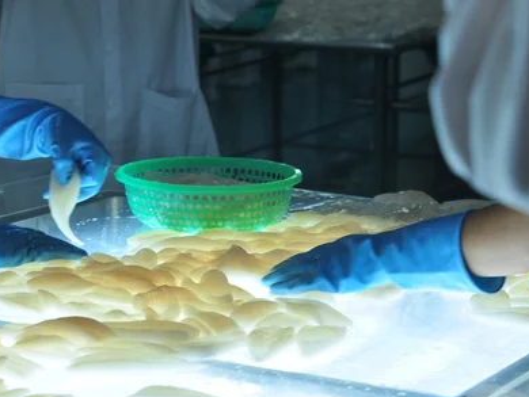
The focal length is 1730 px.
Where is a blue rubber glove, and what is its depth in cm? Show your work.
Position in the image: (385, 263)
Edges: (263, 279), (502, 279)
Size in pixels = 502 - 263 = 239 px
Actual size: about 29.8 cm
Distance = focal length * actual size / size in pixels = 1730 * 29.8 / 239 = 215.7 cm
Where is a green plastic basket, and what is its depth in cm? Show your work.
Position in the image: (209, 198)
Edges: (125, 193), (290, 194)
Size in pixels = sqrt((290 - 125)^2 + (194 - 193)^2) = 165 px
Actual size: about 23.9 cm
Distance = focal length * actual size / size in pixels = 1730 * 23.9 / 165 = 250.6 cm
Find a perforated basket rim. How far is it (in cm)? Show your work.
Position in the image: (205, 163)
Edges: (114, 174), (303, 176)
Size in pixels = sqrt((303 - 114)^2 + (176 - 174)^2) = 189 px
Actual size: about 27.9 cm
Distance = focal length * actual size / size in pixels = 1730 * 27.9 / 189 = 255.4 cm
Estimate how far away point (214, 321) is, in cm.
209.2
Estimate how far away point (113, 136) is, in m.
3.242
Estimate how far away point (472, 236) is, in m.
2.070
